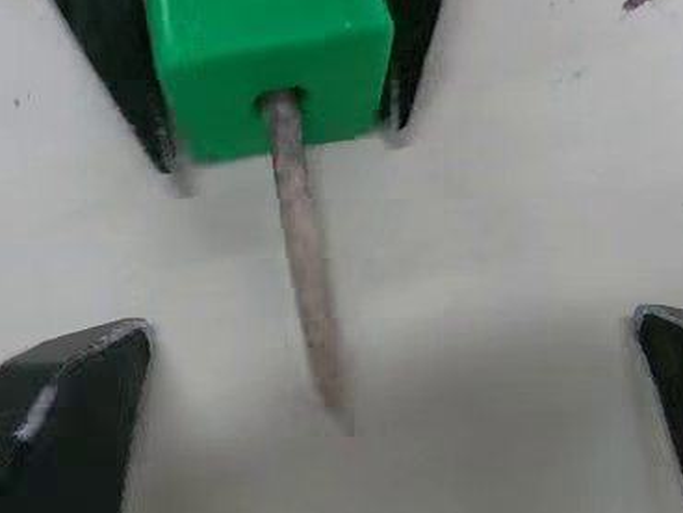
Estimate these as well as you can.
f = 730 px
Q: Measure how far the surface at x=166, y=367 and the surface at x=587, y=266 are from each other.
A) 127 millimetres
B) 87 millimetres
C) 185 millimetres
D) 60 millimetres
A: D
Q: Measure how far the surface at x=546, y=264 and the surface at x=212, y=171 are from each other.
A) 49 millimetres
B) 25 millimetres
A: A
Q: Measure how far the surface at x=41, y=292 and the surface at x=663, y=194 are from each other.
A) 89 millimetres
B) 45 millimetres
A: A
Q: How far into the scene is the surface at x=546, y=264, counting from the camera?
A) 52 millimetres
B) 199 millimetres
C) 389 millimetres
D) 102 millimetres
A: D
Q: What's the depth of the surface at x=587, y=266 in this frame?
A) 51 millimetres
B) 102 millimetres
C) 13 millimetres
D) 25 millimetres
A: B
